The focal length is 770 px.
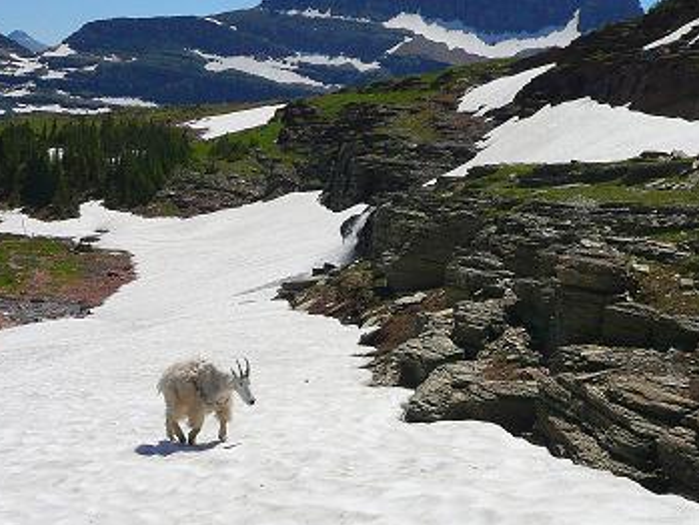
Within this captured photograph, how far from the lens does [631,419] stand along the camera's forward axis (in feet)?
46.7

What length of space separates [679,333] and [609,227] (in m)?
9.90

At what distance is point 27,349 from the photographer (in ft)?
133

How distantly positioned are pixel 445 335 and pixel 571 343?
5096 mm

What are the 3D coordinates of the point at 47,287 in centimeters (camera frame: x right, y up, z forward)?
(-2538, -209, 6409)

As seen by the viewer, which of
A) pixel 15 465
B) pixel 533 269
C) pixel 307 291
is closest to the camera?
pixel 15 465

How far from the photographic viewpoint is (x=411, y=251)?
119 ft

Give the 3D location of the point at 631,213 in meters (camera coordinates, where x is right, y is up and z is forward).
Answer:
(9.84, 1.72, 27.04)

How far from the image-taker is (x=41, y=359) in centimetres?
3650

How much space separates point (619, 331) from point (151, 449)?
11267 mm

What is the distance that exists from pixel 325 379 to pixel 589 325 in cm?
915

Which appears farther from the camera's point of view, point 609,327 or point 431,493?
point 609,327

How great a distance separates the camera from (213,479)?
599 inches

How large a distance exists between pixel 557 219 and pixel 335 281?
1765 cm

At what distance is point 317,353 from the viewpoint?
2982 cm

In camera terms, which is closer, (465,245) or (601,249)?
(601,249)

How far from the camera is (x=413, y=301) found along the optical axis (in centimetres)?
3284

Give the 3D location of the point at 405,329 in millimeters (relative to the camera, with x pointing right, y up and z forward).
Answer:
(2081, -2491, 28883)

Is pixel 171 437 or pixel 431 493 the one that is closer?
pixel 431 493

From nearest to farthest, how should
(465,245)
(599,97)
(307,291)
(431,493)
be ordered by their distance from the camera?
(431,493), (465,245), (307,291), (599,97)

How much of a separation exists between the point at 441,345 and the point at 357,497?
9.84m

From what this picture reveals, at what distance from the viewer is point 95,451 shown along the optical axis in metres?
18.2

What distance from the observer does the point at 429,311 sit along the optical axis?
1152 inches
